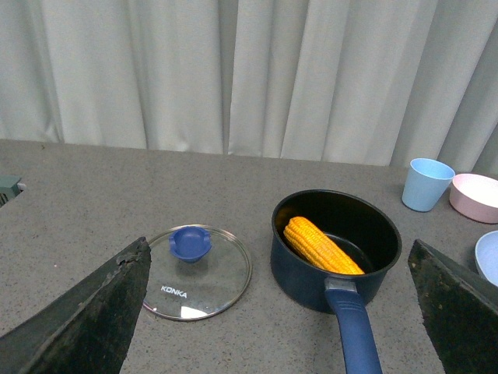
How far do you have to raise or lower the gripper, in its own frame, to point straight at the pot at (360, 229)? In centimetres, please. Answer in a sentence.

Move the gripper 22 centimeters down.

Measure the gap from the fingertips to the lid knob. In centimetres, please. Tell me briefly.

34 centimeters, roughly.

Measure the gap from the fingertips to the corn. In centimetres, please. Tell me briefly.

34 centimeters, roughly.

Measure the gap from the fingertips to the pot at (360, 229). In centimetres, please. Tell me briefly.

40 centimeters, roughly.

